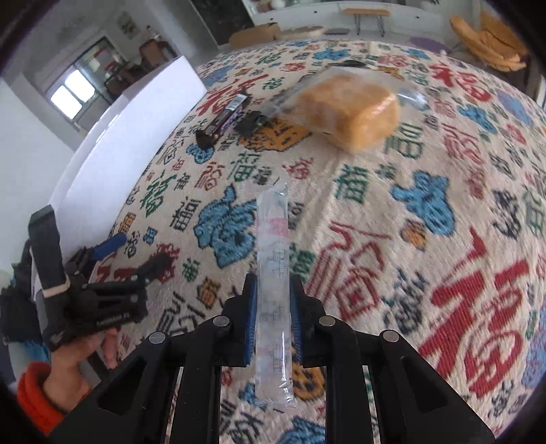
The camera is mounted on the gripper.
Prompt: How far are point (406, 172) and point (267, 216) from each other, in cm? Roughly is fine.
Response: 12

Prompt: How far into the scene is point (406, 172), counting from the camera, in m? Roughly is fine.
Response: 0.15

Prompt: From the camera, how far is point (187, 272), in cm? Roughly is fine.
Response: 18

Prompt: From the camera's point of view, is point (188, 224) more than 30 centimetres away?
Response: nope

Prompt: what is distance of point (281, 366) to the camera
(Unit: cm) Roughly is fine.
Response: 9

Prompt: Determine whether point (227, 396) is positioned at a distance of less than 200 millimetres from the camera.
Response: yep

